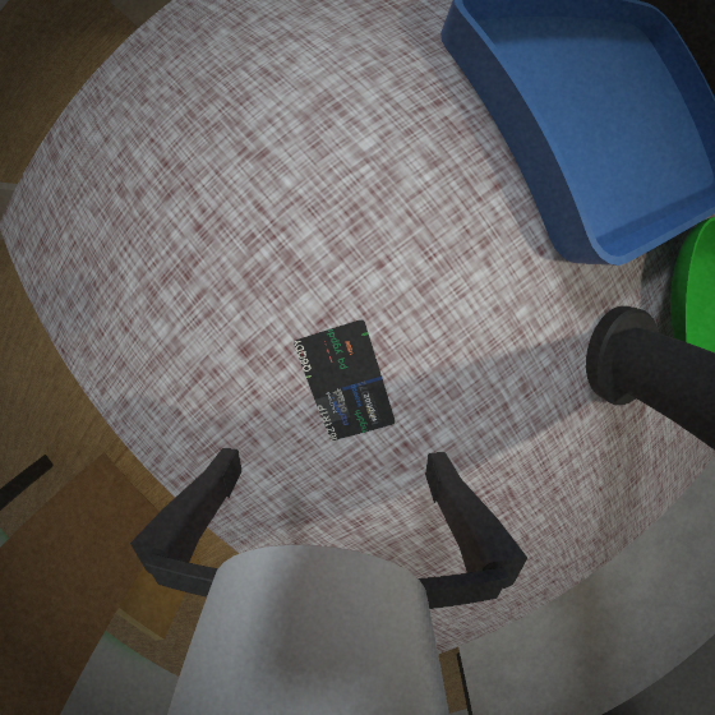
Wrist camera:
Which is closer to where the photo was taken from, the spot at (x=151, y=63) or the bowl at pixel (x=697, y=289)?

The spot at (x=151, y=63)

In this image, is the spot at (x=210, y=559) over 180 centimetres away from the camera? Reply YES or NO.

NO

Give the 3D distance separating the bowl at pixel (x=697, y=289) and the tray at pixel (x=594, y=118).

21.6 centimetres

How far from the camera would you say the card at pixel (x=345, y=379) is?

24.0 centimetres

Estimate the distance from the camera to the tray at pixel (x=594, y=118).

17.3 centimetres

Which of these is closer to the viewer: the spot at (x=317, y=437) or the spot at (x=436, y=137)?

The spot at (x=436, y=137)

